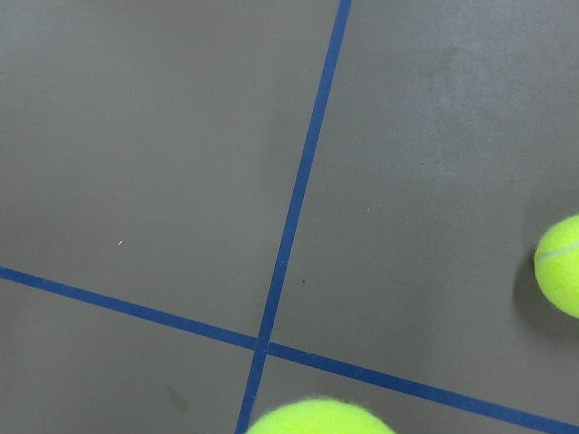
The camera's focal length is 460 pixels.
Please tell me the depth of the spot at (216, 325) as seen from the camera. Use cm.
~37.6 cm
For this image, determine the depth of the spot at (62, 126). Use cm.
~43.0 cm
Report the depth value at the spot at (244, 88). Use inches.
~15.7 in
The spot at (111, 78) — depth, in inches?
~16.8 in
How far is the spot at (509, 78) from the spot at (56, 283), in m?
~0.418 m
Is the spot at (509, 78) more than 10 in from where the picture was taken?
yes
